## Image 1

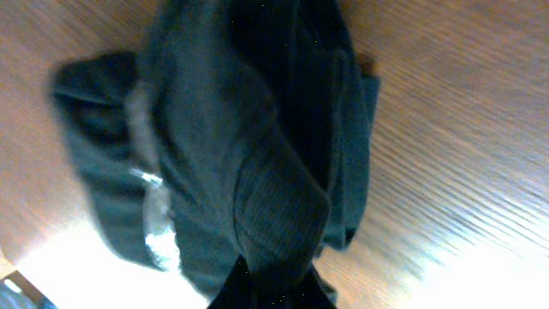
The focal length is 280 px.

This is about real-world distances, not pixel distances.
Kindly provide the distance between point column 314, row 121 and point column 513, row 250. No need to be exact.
Approximately 8 centimeters

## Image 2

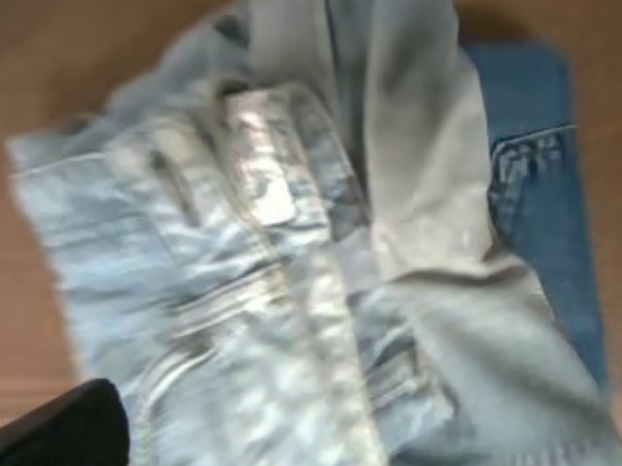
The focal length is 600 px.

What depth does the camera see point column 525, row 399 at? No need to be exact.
Approximately 20 centimeters

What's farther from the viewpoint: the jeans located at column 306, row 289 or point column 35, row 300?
Point column 35, row 300

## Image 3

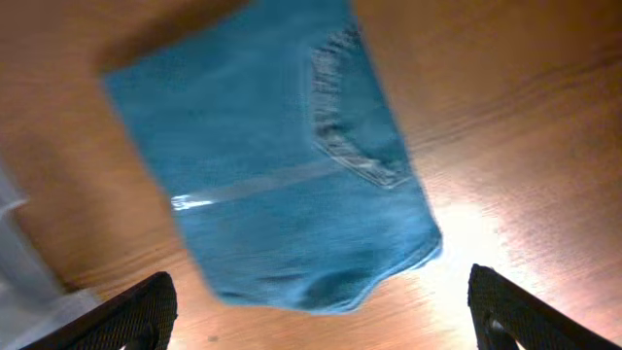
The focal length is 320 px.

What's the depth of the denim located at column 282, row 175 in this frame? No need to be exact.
Approximately 28 centimeters

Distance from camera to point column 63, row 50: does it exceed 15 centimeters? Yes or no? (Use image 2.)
Yes

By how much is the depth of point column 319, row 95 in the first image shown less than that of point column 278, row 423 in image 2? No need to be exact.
12 centimeters

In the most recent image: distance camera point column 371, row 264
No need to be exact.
Approximately 31 centimeters

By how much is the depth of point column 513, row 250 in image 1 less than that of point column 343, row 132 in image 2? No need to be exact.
13 centimeters

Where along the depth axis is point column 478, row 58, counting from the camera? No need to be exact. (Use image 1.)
Approximately 8 centimeters

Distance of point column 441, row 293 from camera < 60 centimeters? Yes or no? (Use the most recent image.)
Yes

